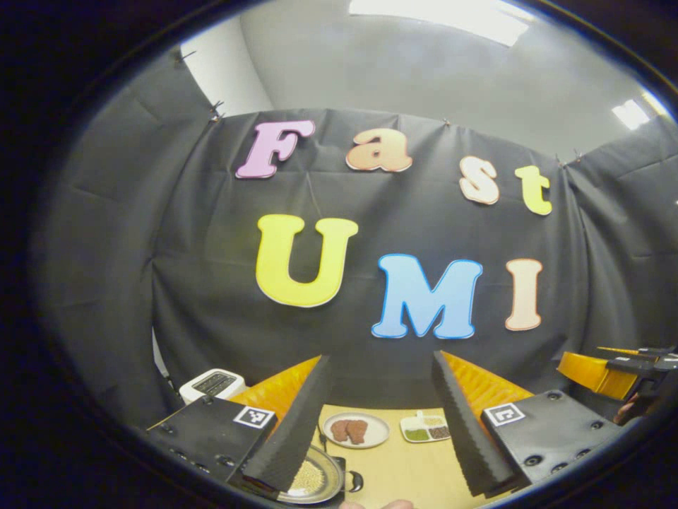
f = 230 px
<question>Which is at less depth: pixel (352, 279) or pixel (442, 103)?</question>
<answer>Pixel (352, 279).</answer>
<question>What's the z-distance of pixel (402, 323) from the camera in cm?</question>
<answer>66.5 cm.</answer>
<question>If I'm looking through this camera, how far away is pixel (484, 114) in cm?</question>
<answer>137.2 cm.</answer>
